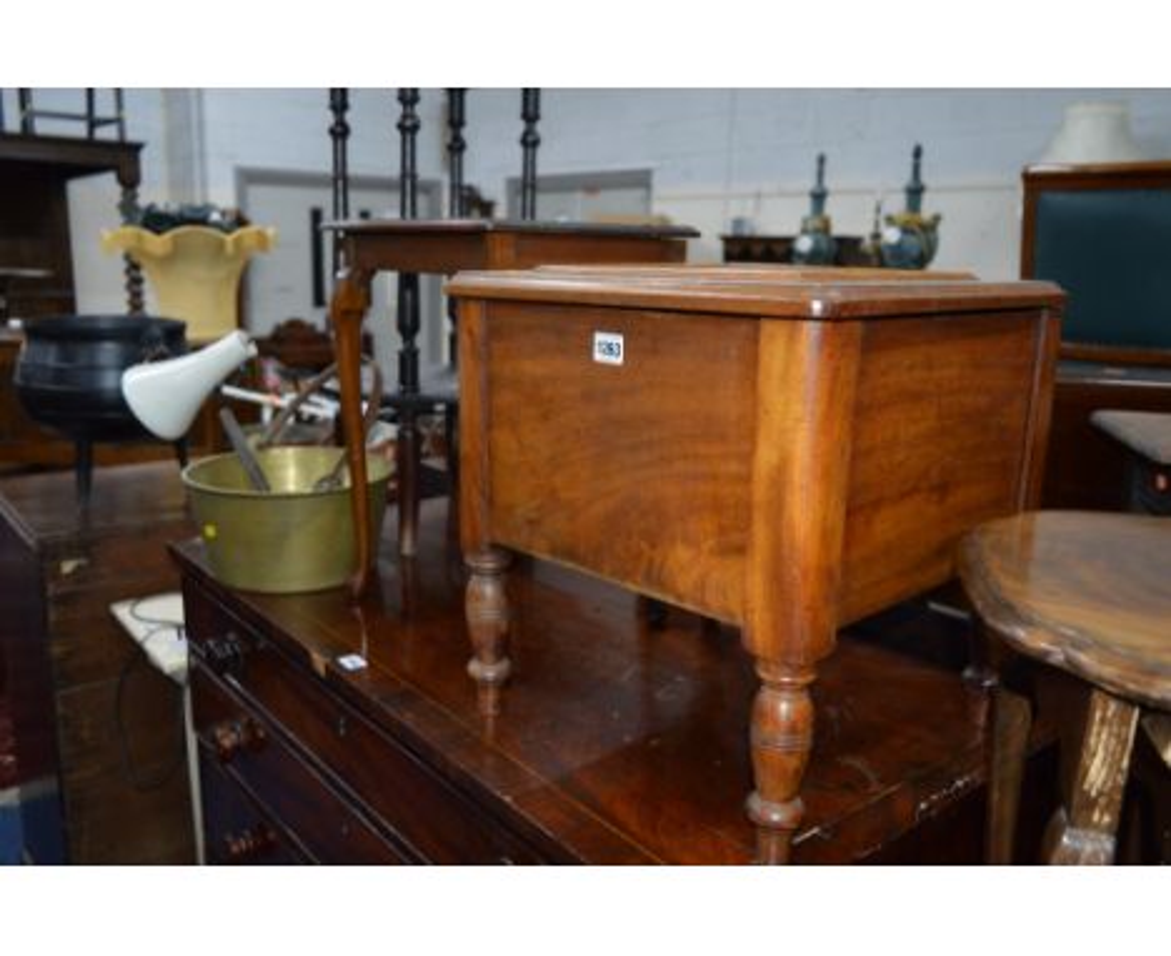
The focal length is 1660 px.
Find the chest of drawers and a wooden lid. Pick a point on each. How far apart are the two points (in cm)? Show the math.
Chest of drawers: pixel (549, 742), depth: about 172.9 cm
Wooden lid: pixel (756, 291), depth: about 145.0 cm
Offset across the image: about 47.6 cm
Depth offset = 172.9 - 145.0 = 27.9 cm
Distance = sqrt(offset across the image^2 + depth offset^2) = sqrt(47.6^2 + 27.9^2) = 55.2 cm
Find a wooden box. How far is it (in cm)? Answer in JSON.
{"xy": [744, 454], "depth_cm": 147.1}
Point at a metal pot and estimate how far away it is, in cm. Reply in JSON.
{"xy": [281, 519], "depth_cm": 212.1}
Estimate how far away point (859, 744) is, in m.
1.72
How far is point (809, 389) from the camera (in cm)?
141.5
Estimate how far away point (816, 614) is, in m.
1.46
